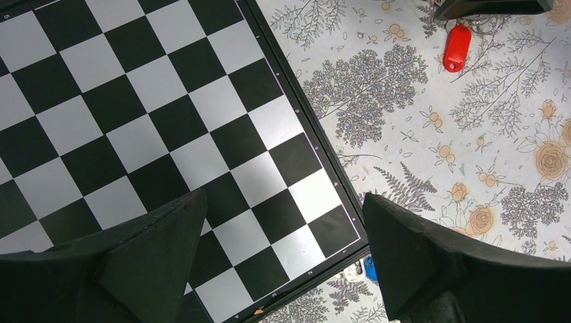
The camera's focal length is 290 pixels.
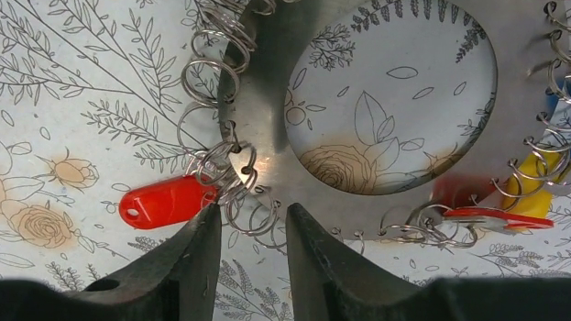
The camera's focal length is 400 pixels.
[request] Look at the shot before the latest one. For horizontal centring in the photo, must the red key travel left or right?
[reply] left
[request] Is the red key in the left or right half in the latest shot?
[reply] left
